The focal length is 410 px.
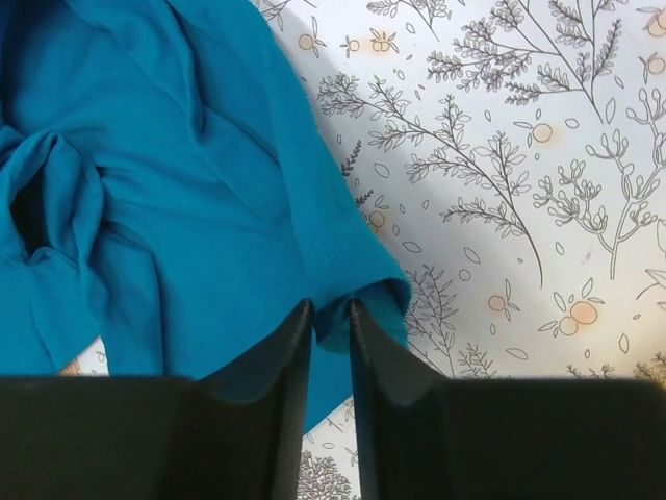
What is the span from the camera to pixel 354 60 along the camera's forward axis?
0.221 meters

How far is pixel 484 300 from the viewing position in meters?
0.219

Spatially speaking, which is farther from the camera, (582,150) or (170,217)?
(170,217)

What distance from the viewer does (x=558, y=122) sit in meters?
0.200

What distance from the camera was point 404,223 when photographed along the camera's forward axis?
22.5cm

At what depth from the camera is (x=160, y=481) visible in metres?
0.035

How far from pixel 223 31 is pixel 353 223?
0.451 feet

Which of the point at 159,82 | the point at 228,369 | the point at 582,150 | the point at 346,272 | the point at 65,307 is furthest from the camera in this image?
the point at 65,307

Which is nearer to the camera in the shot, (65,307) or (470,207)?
(470,207)

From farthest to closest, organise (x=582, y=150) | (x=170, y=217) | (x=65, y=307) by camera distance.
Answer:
(x=65, y=307), (x=170, y=217), (x=582, y=150)

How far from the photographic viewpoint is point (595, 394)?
33 mm

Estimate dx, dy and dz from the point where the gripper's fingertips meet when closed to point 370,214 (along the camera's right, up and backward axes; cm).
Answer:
(2.2, 4.2, -7.9)

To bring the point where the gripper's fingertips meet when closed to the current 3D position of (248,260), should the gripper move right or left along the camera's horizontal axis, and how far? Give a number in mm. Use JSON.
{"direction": "left", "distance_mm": 50}

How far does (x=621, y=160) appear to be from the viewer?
19.5 cm

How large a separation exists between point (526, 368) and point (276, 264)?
0.150 metres

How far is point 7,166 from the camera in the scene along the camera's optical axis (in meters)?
0.241

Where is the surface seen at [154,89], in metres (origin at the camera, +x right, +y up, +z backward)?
(-0.109, 0.101, -0.247)

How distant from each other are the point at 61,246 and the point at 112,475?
0.919ft

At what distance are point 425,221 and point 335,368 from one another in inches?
3.93

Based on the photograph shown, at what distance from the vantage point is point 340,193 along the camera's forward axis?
7.11 inches

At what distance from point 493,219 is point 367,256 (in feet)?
0.304

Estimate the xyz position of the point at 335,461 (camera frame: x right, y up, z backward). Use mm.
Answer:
(1, -129, -253)

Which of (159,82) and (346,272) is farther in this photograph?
(159,82)

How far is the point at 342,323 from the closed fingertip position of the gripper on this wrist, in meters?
0.014

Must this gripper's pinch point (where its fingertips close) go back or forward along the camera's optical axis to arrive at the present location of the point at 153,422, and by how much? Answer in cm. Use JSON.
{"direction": "back", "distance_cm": 11.5}

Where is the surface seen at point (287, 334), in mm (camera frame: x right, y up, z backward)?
(-12, -21, -107)

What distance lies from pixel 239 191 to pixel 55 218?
0.409 ft
